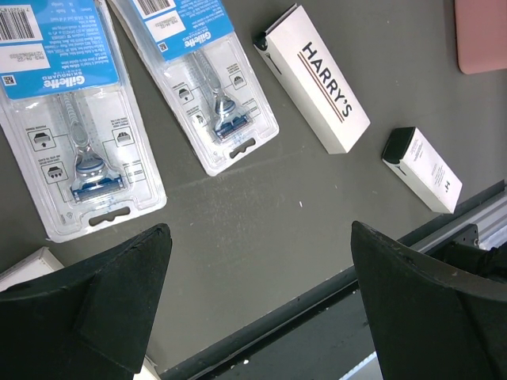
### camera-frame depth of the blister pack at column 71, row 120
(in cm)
25.1 centimetres

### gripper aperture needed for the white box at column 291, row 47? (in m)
0.063 metres

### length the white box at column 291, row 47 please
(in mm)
166 millimetres

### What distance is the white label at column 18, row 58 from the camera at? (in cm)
22.6 centimetres

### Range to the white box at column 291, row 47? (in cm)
32.5 centimetres

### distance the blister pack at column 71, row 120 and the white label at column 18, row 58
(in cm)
5.3 centimetres

